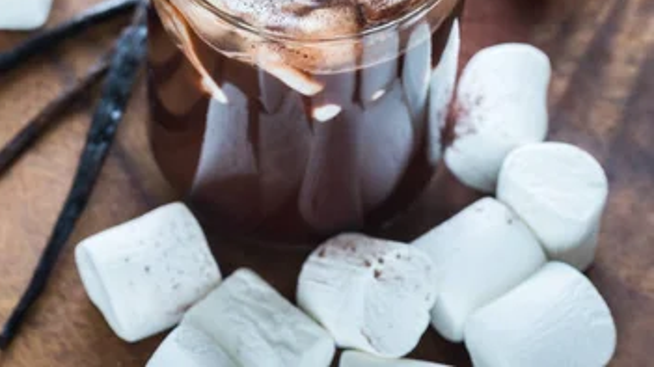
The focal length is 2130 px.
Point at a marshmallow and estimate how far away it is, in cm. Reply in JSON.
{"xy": [498, 110], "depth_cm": 55.5}
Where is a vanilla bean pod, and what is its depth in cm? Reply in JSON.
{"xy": [88, 161], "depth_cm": 56.7}
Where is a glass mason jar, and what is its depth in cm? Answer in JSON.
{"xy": [306, 38], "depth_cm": 48.5}
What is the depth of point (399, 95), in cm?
51.7
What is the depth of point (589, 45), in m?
0.580
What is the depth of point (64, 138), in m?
0.577
